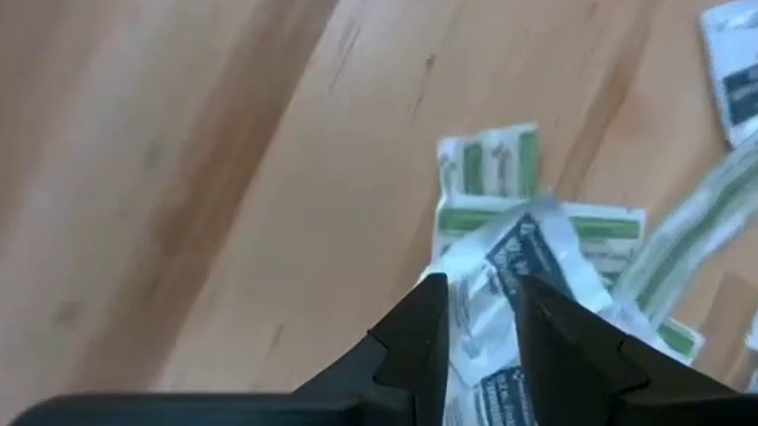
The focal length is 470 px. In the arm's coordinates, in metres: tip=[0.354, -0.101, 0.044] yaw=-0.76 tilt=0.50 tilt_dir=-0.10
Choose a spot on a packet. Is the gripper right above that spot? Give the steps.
Packet: at (502, 279)
Spot straight below the gripper: (428, 274)
Gap right in the image ≈ 0.021 m
Gap up in the image ≈ -0.002 m
Image right, in the arm's axes = (cos(yaw), sin(yaw)) = (cos(-0.76), sin(-0.76)) = (0.725, -0.689)
Image up, in the arm's axes = (-sin(yaw), cos(yaw)) = (0.689, 0.725)
Move = gap right × image right + gap up × image up = 0.021 × (0.725, -0.689) + (-0.002) × (0.689, 0.725) = (0.014, -0.016) m
Goal = tip + move = (0.354, -0.101) + (0.014, -0.016) = (0.368, -0.117) m
Length of the move = √(0.014² + (-0.016)²) = 0.021 m
Lined up (within 0.02 m)? 0.021 ≥ 0.02, so no
